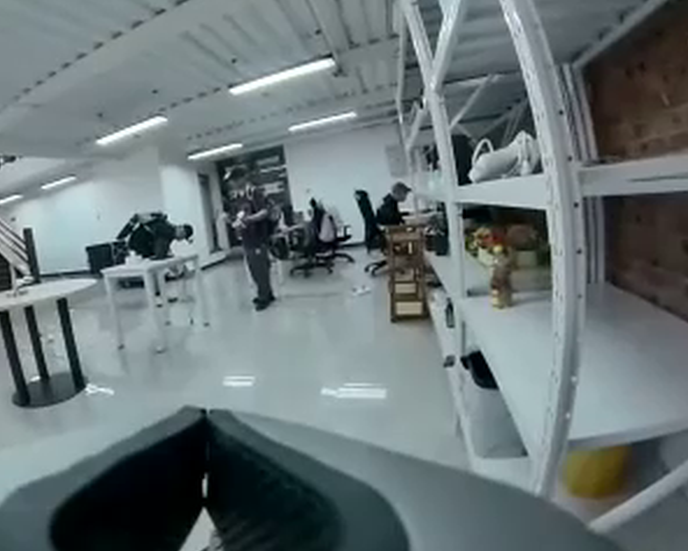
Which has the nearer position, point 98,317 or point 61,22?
point 61,22

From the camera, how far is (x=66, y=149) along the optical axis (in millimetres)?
3483

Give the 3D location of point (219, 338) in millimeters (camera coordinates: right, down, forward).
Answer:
(-1073, 583, 2985)

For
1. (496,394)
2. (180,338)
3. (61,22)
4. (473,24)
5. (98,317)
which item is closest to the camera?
(473,24)

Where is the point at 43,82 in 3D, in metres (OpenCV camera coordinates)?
(-2.982, -2.045, 2.369)

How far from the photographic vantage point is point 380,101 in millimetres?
4997

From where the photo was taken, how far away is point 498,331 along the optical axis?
3.634 ft

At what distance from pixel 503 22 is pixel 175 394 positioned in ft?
7.719

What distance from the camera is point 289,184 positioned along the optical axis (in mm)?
5032

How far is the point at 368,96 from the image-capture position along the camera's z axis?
16.228 ft

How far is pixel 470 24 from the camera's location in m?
0.804

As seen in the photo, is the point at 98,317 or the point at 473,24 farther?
the point at 98,317

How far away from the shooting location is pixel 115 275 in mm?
2540

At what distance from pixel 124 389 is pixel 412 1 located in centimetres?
269.6

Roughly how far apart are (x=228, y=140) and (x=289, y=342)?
3.153 metres

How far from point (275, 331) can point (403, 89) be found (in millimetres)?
2331

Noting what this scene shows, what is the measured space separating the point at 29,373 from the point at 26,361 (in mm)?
350

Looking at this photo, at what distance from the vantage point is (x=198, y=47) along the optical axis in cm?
296.7

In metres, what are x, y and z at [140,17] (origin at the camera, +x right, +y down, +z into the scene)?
(-1.538, -2.196, 2.112)

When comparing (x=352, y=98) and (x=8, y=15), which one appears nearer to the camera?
(x=8, y=15)

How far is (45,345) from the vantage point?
2.677 m

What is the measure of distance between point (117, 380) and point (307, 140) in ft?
13.528

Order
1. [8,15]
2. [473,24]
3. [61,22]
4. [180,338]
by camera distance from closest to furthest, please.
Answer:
[473,24], [8,15], [61,22], [180,338]
